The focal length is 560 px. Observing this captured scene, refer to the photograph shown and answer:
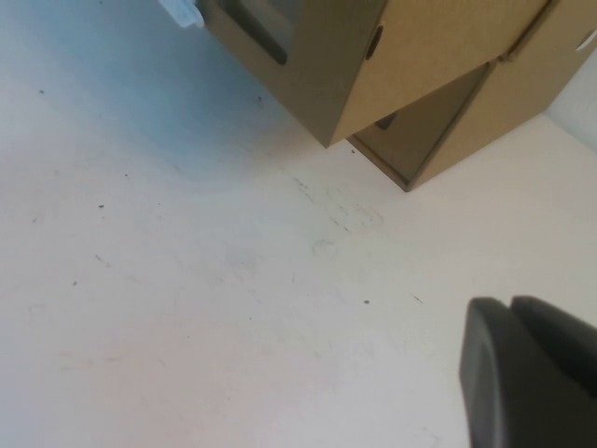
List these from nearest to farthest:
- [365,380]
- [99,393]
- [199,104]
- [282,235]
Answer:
[99,393] → [365,380] → [282,235] → [199,104]

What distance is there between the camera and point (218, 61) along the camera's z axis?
566mm

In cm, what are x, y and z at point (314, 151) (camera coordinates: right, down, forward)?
(2.2, -7.3, 51.8)

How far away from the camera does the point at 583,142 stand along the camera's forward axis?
2.376ft

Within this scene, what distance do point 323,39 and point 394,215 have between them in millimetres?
236

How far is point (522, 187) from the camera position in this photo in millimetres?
599

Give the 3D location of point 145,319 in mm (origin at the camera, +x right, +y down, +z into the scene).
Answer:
(-89, 54, 344)

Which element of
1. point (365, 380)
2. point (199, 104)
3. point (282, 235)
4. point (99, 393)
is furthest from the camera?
point (199, 104)

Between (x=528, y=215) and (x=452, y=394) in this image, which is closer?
(x=452, y=394)

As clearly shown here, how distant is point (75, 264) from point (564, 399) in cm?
32.6

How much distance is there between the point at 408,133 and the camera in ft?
1.63

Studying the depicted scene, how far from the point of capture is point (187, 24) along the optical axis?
0.35 m

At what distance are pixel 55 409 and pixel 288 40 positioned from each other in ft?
0.77

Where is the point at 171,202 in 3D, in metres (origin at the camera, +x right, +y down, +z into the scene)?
(-0.088, -0.021, 0.416)

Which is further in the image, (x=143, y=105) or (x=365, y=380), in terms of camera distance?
(x=143, y=105)

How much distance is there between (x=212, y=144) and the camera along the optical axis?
18.72 inches

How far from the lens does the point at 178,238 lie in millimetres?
395

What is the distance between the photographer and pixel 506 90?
0.48 m

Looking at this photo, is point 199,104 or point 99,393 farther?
point 199,104

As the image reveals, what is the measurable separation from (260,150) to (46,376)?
0.859 ft

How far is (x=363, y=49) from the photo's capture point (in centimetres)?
27.0

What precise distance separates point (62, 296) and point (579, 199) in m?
0.54

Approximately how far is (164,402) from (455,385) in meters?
0.20
